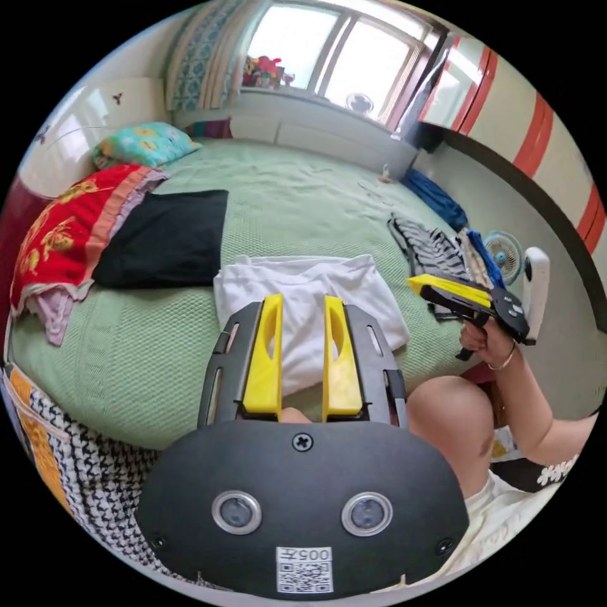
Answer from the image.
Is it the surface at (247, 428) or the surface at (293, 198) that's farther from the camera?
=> surface at (293, 198)
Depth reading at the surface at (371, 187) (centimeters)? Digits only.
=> 92.3
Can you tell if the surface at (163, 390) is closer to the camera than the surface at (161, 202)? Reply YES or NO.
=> YES
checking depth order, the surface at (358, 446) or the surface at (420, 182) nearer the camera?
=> surface at (358, 446)
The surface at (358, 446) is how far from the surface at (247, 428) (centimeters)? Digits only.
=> 3.6
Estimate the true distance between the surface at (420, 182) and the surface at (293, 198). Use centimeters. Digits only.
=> 160.7
